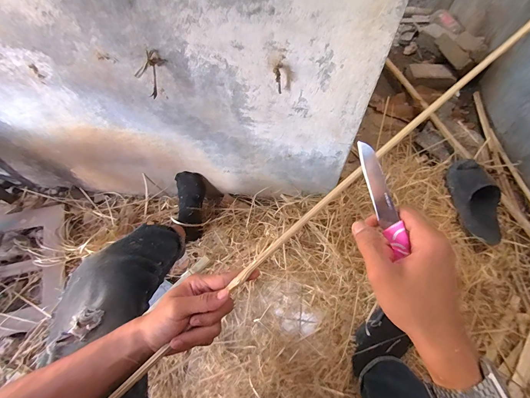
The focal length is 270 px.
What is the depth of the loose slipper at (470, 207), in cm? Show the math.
Opposite edges: (462, 159), (494, 245)
True size parallel to the image plane ≈ 27.2 cm
Size in the image = √((494 - 462)² + (245 - 159)²) = 92 px
Distance = focal length · true size / size in the image = 270 · 27.2 / 92 = 79.8 cm
